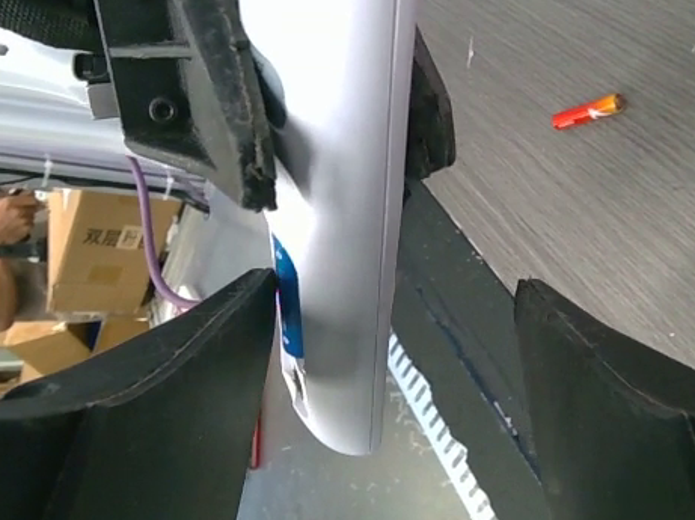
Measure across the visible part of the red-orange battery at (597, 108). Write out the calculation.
Physical size ≈ 4.2 cm
Opposite edges: (554, 123), (624, 100)
Size in the image = √((624 - 554)² + (123 - 100)²) = 74 px
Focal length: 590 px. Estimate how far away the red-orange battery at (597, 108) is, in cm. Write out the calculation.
Depth = focal length · physical size / size in the image = 590 · 4.2 / 74 = 33.5 cm
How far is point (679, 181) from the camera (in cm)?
29.4
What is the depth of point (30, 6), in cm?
20.5
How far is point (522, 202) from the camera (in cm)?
37.4
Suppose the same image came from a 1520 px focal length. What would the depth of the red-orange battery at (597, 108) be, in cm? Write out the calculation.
Depth = focal length · physical size / size in the image = 1520 · 4.2 / 74 = 86.3 cm
